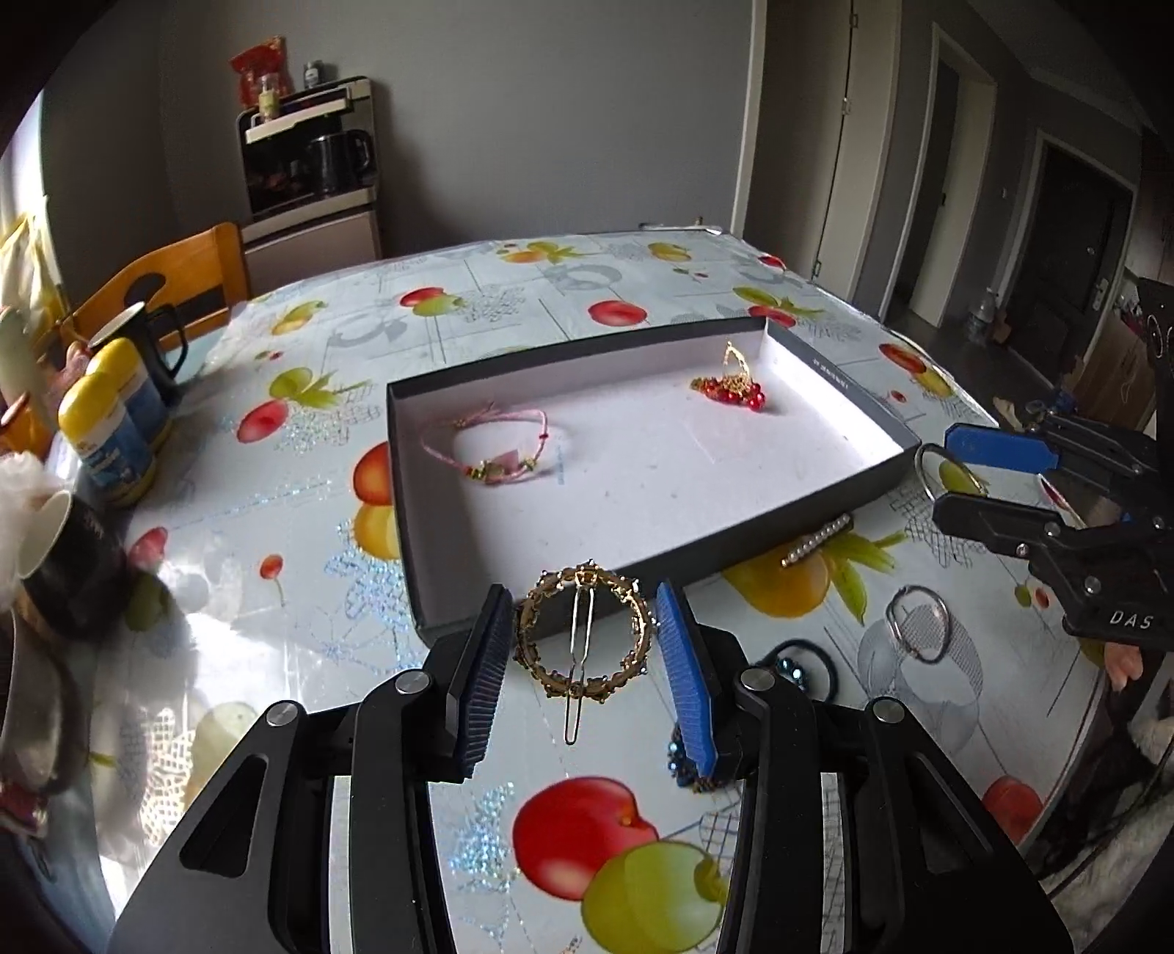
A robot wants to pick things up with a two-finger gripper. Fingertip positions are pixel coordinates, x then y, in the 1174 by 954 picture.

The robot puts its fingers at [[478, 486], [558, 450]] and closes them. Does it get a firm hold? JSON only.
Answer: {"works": false, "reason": "finger_hits_object"}

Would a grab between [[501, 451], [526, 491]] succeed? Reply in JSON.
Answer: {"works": true}

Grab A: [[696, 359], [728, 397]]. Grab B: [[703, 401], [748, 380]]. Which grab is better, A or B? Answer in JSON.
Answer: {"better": "B", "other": "slips"}

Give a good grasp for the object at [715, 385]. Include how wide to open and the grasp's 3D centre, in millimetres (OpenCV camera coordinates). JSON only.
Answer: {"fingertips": [[704, 365], [779, 423]], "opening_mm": 78, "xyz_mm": [108, -67, 305]}

